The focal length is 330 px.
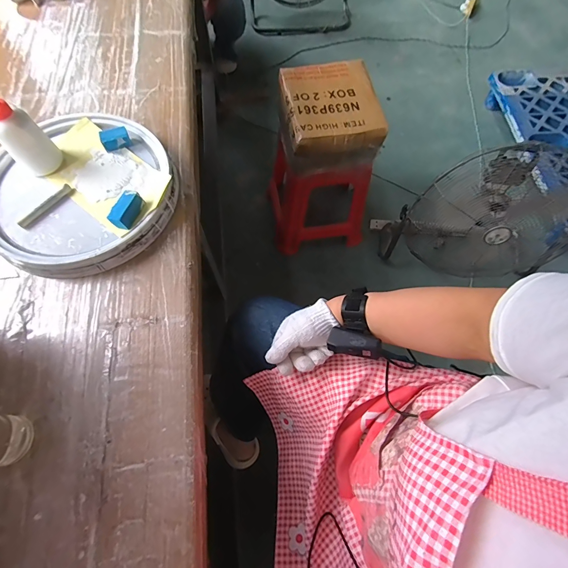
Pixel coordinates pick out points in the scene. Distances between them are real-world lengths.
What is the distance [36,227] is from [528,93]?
204.2 cm

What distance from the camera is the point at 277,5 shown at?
190.5 cm

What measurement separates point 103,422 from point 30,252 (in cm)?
27.1

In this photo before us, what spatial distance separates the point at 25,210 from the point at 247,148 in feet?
4.031

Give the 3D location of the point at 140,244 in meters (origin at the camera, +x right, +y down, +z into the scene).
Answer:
(-0.221, -0.061, 0.506)

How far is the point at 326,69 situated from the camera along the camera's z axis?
0.995 m

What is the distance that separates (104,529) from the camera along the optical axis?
38.0cm

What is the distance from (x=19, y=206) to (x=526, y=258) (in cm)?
155.7

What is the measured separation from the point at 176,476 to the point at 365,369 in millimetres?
287

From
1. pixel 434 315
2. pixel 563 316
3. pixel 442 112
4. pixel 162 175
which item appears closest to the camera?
pixel 563 316

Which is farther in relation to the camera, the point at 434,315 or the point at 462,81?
the point at 462,81

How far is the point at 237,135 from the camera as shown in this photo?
161.3 cm

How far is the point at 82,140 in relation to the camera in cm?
57.1

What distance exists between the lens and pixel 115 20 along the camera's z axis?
28.95 inches

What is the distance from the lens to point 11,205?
1.701 feet

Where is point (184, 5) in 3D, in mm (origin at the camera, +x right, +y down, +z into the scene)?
(-235, -655, 778)

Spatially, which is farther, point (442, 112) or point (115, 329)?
point (442, 112)

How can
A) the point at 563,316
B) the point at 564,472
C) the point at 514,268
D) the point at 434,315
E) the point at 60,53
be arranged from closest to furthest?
the point at 564,472
the point at 563,316
the point at 434,315
the point at 60,53
the point at 514,268

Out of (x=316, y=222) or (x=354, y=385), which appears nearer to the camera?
(x=354, y=385)

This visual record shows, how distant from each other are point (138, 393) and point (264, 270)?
94.7cm

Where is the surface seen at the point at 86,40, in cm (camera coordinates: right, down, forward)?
(-42.4, -52.1, 70.7)

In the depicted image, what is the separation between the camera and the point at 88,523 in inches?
14.98

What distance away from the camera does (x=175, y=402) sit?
1.426 feet
